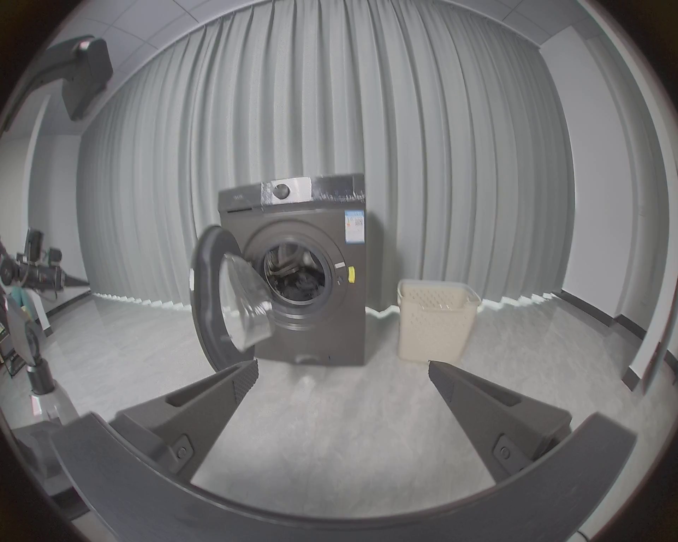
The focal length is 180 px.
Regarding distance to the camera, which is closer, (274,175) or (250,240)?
(250,240)

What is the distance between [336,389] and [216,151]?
5.427ft

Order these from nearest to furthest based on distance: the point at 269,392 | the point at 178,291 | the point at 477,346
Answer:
the point at 269,392
the point at 477,346
the point at 178,291

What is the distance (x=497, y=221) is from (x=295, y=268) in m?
1.455

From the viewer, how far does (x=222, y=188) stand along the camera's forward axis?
1.120 m

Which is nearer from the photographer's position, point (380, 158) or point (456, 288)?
point (456, 288)

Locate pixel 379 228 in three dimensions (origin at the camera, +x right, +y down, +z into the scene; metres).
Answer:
(0.261, -0.272, 1.155)

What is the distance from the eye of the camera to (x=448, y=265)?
1.207 meters

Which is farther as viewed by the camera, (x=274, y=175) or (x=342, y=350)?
(x=274, y=175)

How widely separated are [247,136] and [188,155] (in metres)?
0.496

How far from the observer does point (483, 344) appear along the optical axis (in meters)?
0.861

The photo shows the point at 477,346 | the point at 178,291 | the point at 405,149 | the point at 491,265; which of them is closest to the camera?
the point at 477,346

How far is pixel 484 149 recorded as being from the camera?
0.928 metres

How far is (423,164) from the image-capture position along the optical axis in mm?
1003

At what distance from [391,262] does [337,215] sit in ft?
2.352

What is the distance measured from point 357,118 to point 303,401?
1.558m

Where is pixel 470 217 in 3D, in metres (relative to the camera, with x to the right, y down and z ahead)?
(0.919, -0.369, 1.088)

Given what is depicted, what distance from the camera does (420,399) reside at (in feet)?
2.033

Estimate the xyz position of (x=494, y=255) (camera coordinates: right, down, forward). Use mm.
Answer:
(1189, -117, 1150)

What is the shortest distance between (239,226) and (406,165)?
1.033 metres

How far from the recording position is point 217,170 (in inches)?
41.95

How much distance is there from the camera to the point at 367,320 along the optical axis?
124.3 centimetres

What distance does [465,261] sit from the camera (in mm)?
1180
